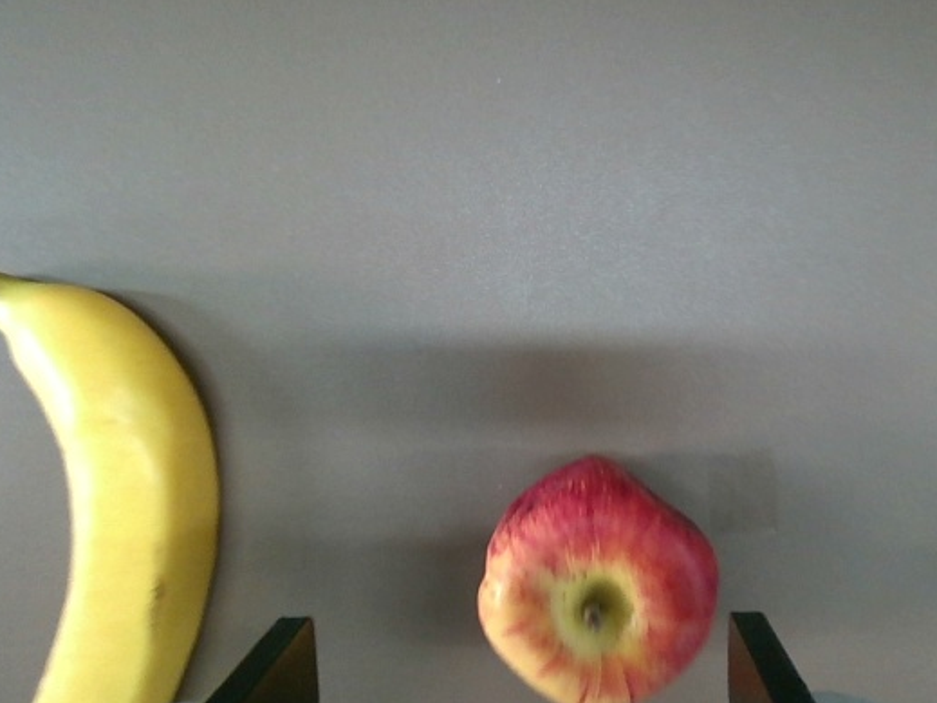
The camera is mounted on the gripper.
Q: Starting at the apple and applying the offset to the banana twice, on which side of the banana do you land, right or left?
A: left
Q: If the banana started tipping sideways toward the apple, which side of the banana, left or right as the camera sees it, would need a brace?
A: right
